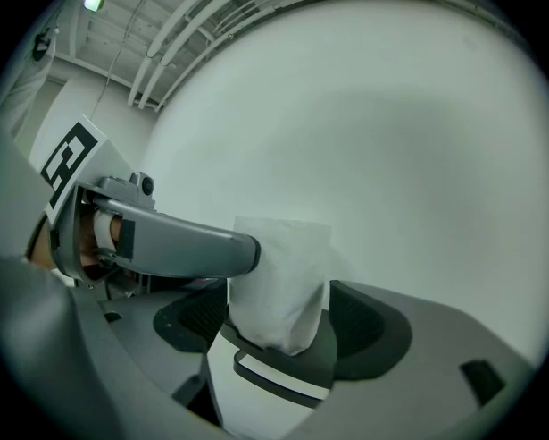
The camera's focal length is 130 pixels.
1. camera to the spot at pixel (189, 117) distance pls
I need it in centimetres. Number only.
50.3
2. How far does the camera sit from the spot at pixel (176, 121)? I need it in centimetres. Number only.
62.7
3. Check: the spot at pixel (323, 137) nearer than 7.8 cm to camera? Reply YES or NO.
NO
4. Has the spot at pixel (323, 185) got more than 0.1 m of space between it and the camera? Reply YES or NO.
YES
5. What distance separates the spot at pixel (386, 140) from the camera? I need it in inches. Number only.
5.6
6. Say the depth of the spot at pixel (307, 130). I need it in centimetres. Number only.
20.3
